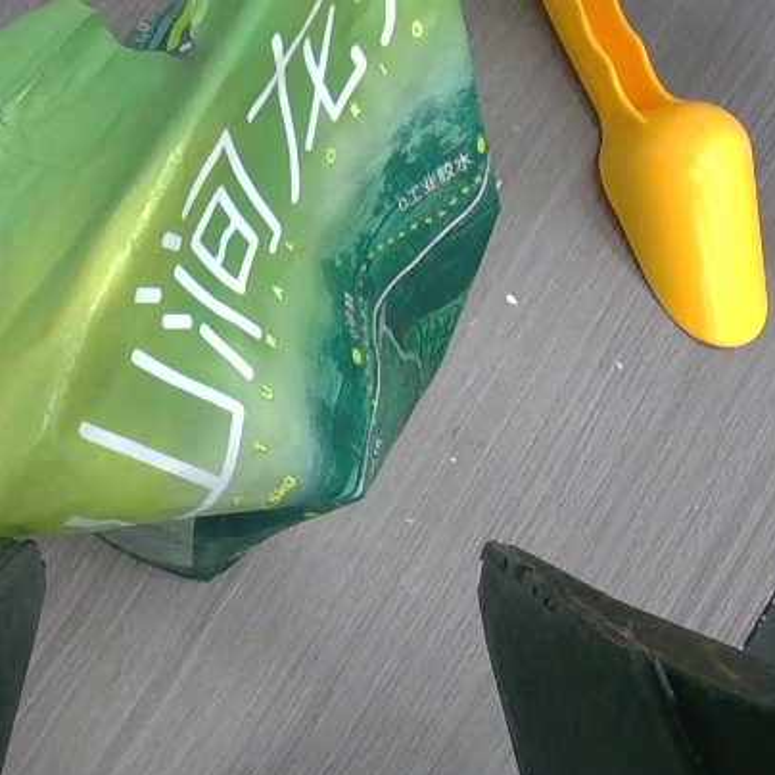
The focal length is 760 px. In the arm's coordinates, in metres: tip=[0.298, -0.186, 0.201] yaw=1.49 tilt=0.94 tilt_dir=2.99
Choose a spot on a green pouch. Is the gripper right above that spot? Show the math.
Green pouch: pixel (135, 296)
Going straight down, the gripper lands at: (233, 539)
Offset right in the image: about -0.024 m
Offset up in the image: about 0.051 m
Image right, in the arm's axes = (cos(yaw), sin(yaw)) = (cos(1.49), sin(1.49)) = (0.081, 0.997)
Image up, in the arm's axes = (-sin(yaw), cos(yaw)) = (-0.997, 0.081)
Move = offset right * image right + offset up * image up = -0.024 * (0.081, 0.997) + 0.051 * (-0.997, 0.081) = (-0.053, -0.020) m
Goal = tip + move = (0.298, -0.186) + (-0.053, -0.020) = (0.245, -0.206) m
Distance to move = sqrt((-0.053)^2 + (-0.020)^2) = 0.057 m
Lined up (within 0.02 m)? 0.057 >= 0.02, so no
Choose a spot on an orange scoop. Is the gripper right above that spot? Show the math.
Orange scoop: pixel (678, 167)
Going straight down, the gripper lands at: (233, 539)
Offset right in the image: about 0.197 m
Offset up in the image: about 0.157 m
Image right, in the arm's axes = (cos(yaw), sin(yaw)) = (cos(1.49), sin(1.49)) = (0.081, 0.997)
Image up, in the arm's axes = (-sin(yaw), cos(yaw)) = (-0.997, 0.081)
Move = offset right * image right + offset up * image up = 0.197 * (0.081, 0.997) + 0.157 * (-0.997, 0.081) = (-0.141, 0.209) m
Goal = tip + move = (0.298, -0.186) + (-0.141, 0.209) = (0.157, 0.023) m
Distance to move = sqrt((-0.141)^2 + 0.209^2) = 0.252 m
Lined up (within 0.02 m)? 0.252 >= 0.02, so no
